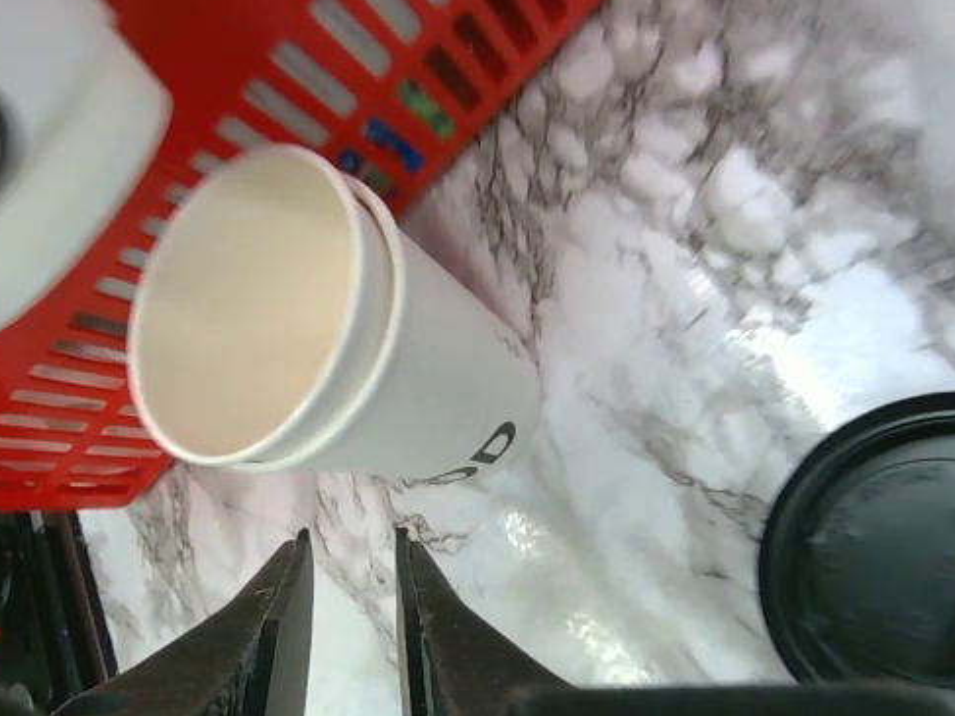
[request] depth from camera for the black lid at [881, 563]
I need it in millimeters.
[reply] Approximately 206 millimeters
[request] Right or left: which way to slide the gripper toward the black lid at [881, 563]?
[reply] Right
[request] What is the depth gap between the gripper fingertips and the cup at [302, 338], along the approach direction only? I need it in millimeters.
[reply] Approximately 95 millimeters
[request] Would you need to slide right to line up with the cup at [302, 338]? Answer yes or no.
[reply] No
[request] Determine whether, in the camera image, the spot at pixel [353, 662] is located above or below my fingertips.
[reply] Below
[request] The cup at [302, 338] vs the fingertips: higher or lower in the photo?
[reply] Higher
